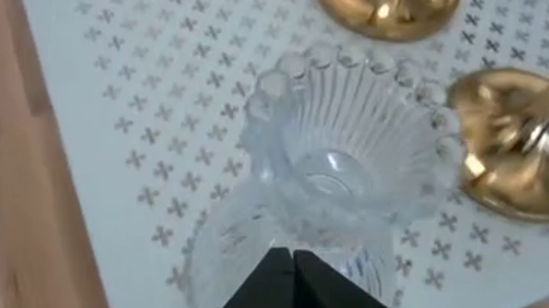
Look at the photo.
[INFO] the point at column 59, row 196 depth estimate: 33.1 centimeters
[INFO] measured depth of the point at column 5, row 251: 30.8 centimeters
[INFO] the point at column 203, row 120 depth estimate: 18.8 centimeters
